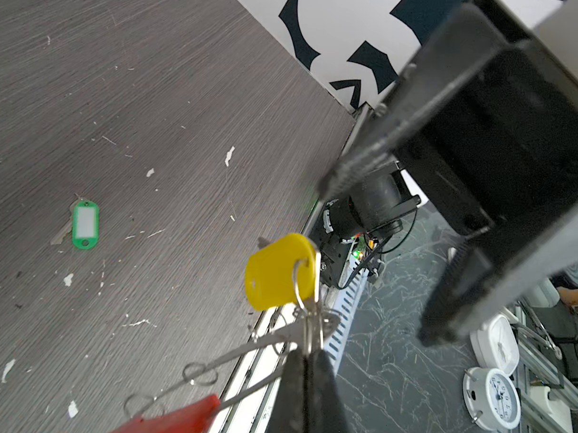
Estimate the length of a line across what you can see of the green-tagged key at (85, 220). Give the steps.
True size ≈ 4.9 cm
Opposite edges: (84, 249), (86, 200)
Size in the image = sqrt((86 - 84)^2 + (249 - 200)^2) = 49 px
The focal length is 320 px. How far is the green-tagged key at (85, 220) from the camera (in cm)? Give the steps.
Depth = focal length * true size / size in the image = 320 * 4.9 / 49 = 32.0 cm
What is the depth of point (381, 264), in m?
0.546
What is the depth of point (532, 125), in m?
0.115
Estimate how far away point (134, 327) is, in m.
0.324
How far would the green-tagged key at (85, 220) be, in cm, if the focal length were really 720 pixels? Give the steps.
Depth = focal length * true size / size in the image = 720 * 4.9 / 49 = 72.0 cm
